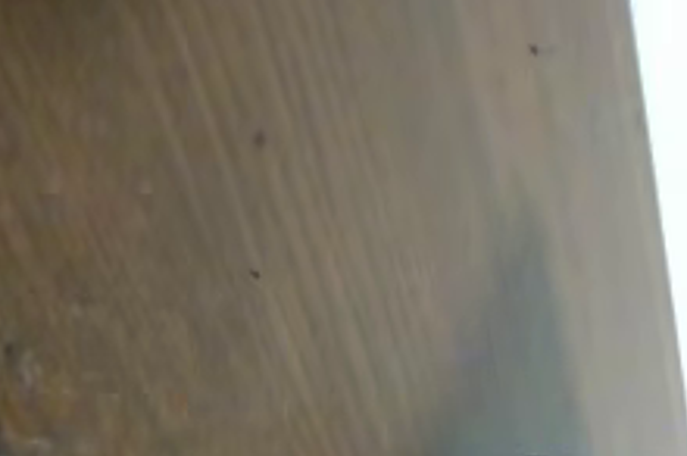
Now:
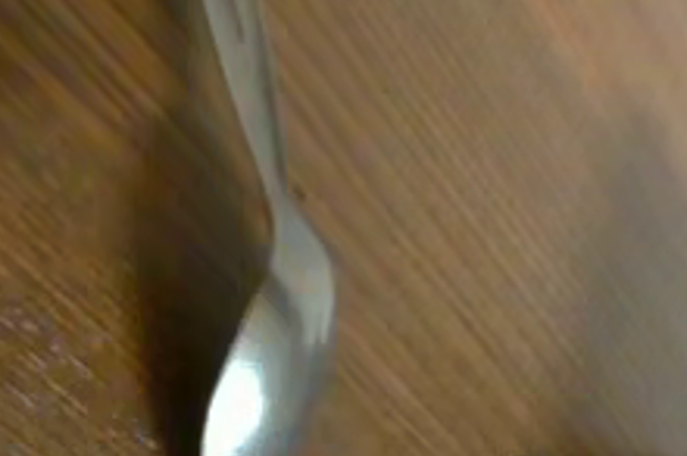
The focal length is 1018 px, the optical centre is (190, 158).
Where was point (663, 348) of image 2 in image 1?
[508, 444]
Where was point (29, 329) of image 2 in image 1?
[0, 137]
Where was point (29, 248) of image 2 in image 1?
[22, 58]
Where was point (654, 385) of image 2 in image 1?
out of view
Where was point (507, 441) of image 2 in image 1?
out of view
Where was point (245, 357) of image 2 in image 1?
moved
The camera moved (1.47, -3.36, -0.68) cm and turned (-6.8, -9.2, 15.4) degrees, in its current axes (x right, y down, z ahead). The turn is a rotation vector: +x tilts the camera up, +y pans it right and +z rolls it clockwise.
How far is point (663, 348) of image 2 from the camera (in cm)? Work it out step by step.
In image 1: (508, 444)
Lens distortion: small
Corrected for the turn = (508, 444) rotated by (6.8, 9.2, -15.4) degrees = (741, 213)
Disparity in y = 213 - 348 = -135 px
Pixels from centre = 213 - 158 = 55 px
Depth = (focal length · move down - pixels from centre · move ahead) / disparity = (1018 · (-3.36) - 55 · (-0.68)) / (-135) = (-3420.48 - (-37.4)) / (-135) = -3383.08 / (-135) = 25.1 cm
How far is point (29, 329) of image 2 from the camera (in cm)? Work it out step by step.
In image 1: (0, 137)
Lens distortion: small
Corrected for the turn = (0, 137) rotated by (6.8, 9.2, -15.4) degrees = (148, 47)
Disparity in y = 47 - 329 = -282 px
Pixels from centre = 47 - 158 = -111 px
Depth = (focal length · move down - pixels from centre · move ahead) / disparity = (1018 · (-3.36) - (-111) · (-0.68)) / (-282) = (-3420.48 - 75.48) / (-282) = -3495.96 / (-282) = 12.4 cm
